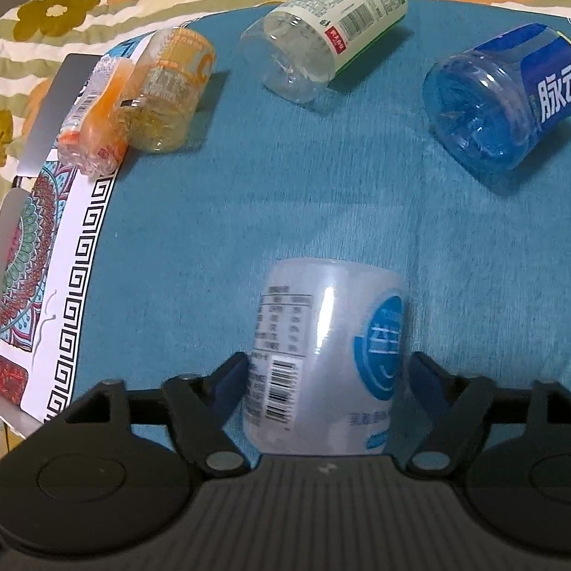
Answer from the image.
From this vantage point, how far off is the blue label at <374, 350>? Around 11.7 cm.
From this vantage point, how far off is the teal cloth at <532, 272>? Around 16.4 cm.
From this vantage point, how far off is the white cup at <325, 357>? Around 11.4 cm.
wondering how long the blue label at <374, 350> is Roughly 3.2 cm at its longest.
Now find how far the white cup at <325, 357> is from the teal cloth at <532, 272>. It's about 12.4 cm.
